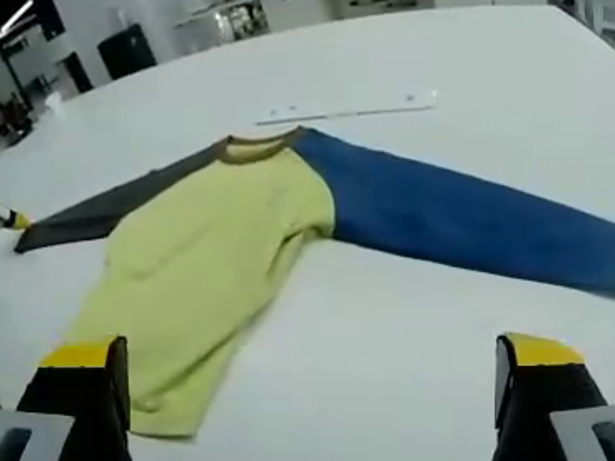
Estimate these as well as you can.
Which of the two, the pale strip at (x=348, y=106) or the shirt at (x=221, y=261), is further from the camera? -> The pale strip
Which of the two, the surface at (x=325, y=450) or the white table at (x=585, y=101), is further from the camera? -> The white table at (x=585, y=101)
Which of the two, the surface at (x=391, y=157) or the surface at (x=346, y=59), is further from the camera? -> The surface at (x=346, y=59)
